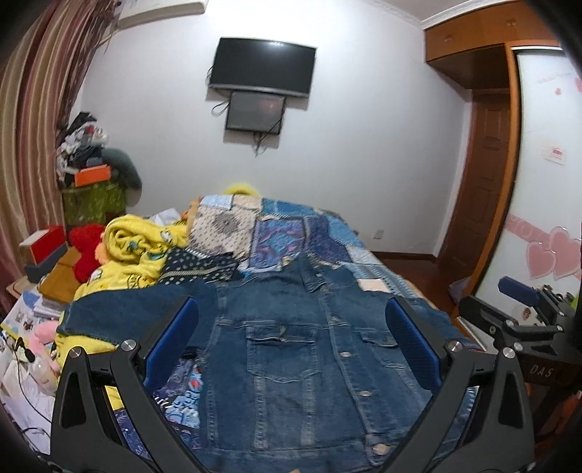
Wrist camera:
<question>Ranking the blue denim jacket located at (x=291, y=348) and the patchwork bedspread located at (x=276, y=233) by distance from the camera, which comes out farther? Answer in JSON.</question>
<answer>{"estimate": "patchwork bedspread"}</answer>
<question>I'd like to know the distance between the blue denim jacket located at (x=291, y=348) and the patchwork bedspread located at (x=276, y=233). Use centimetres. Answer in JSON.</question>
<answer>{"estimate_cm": 51.7}</answer>
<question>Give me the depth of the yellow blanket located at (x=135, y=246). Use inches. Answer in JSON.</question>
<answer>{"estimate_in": 19.3}</answer>
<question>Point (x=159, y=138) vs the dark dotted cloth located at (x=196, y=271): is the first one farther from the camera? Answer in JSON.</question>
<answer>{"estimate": true}</answer>
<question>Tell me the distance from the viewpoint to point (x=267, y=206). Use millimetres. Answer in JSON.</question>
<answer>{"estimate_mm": 980}</answer>
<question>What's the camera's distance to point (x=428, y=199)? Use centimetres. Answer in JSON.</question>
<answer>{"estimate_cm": 192.1}</answer>
